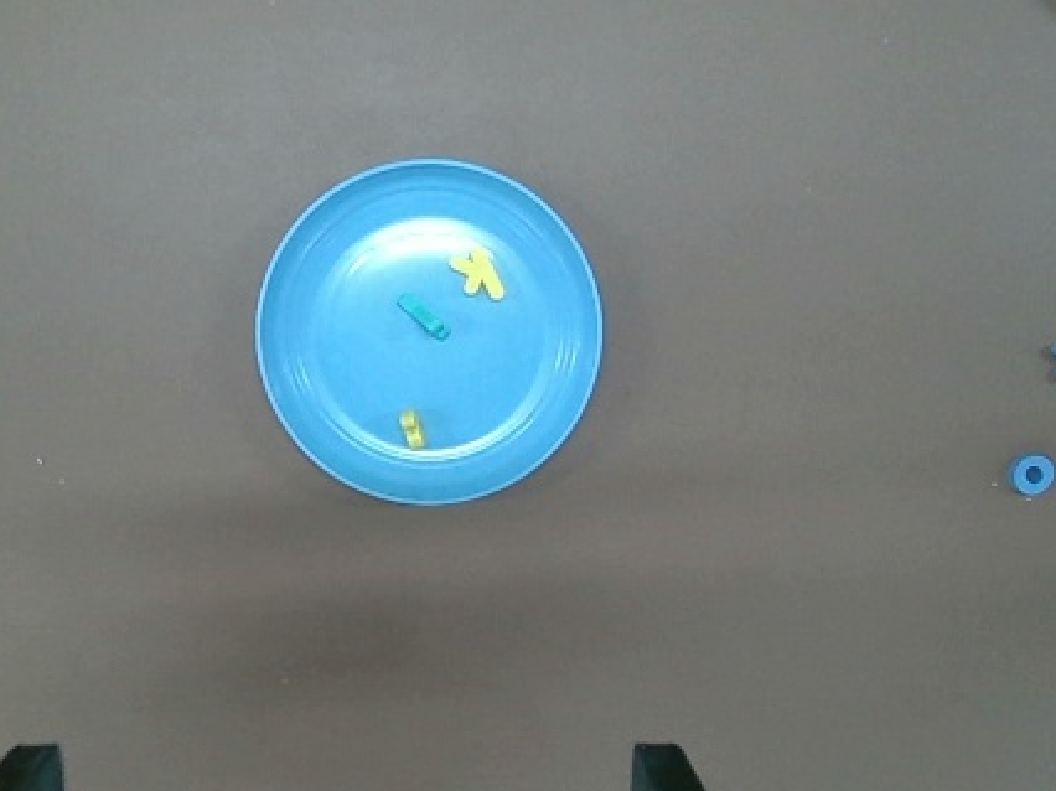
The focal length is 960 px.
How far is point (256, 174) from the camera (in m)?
0.559
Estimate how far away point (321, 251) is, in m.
0.554
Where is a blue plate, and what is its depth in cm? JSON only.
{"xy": [380, 328], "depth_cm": 56.5}
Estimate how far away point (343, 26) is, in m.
0.549
